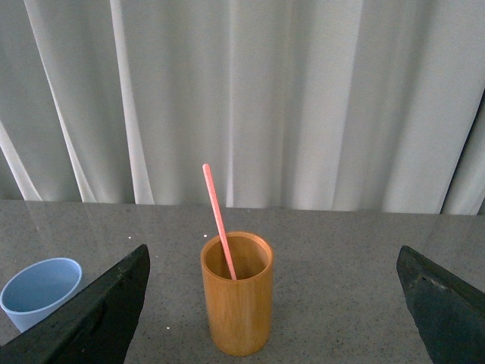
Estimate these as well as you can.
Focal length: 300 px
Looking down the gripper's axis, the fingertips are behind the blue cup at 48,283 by 18.4 centimeters.
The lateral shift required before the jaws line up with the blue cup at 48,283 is 25.1 centimeters left.
